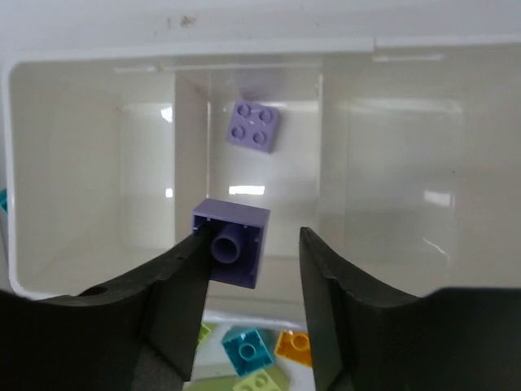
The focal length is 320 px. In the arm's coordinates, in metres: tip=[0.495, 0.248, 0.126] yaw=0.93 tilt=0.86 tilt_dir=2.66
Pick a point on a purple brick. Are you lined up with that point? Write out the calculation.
Purple brick: at (233, 240)
Spot straight below the gripper: (255, 234)
Error right in the image ≈ -0.006 m
Error up in the image ≈ -0.001 m
Image right, in the arm's axes = (cos(yaw), sin(yaw)) = (cos(0.93), sin(0.93)) = (0.598, 0.802)
Image up, in the arm's axes = (-sin(yaw), cos(yaw)) = (-0.802, 0.598)
Move = error right × image right + error up × image up = -0.006 × (0.598, 0.802) + (-0.001) × (-0.802, 0.598) = (-0.003, -0.005) m
New position = tip + move = (0.495, 0.248) + (-0.003, -0.005) = (0.492, 0.243) m
Distance to move = √((-0.003)² + (-0.005)²) = 0.006 m
Lined up (within 0.02 m)? 0.006 < 0.02, so yes
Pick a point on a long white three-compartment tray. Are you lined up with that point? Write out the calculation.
Long white three-compartment tray: at (260, 47)
Spot straight below the gripper: (255, 234)
Error right in the image ≈ 0.000 m
Error up in the image ≈ 0.090 m
Image right, in the arm's axes = (cos(yaw), sin(yaw)) = (cos(0.93), sin(0.93)) = (0.598, 0.802)
Image up, in the arm's axes = (-sin(yaw), cos(yaw)) = (-0.802, 0.598)
Move = error right × image right + error up × image up = 0.000 × (0.598, 0.802) + 0.090 × (-0.802, 0.598) = (-0.072, 0.054) m
New position = tip + move = (0.495, 0.248) + (-0.072, 0.054) = (0.423, 0.302) m
Distance to move = √((-0.072)² + 0.054²) = 0.090 m
Lined up (within 0.02 m)? 0.090 ≥ 0.02, so no
